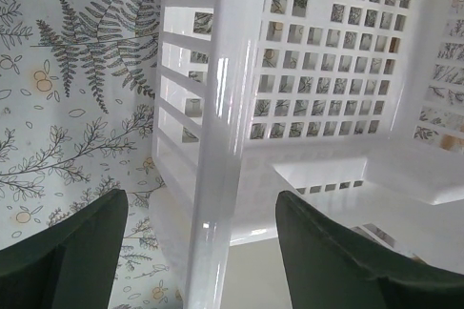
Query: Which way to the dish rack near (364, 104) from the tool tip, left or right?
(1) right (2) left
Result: (1) right
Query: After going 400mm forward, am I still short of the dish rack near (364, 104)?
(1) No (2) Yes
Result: (1) No
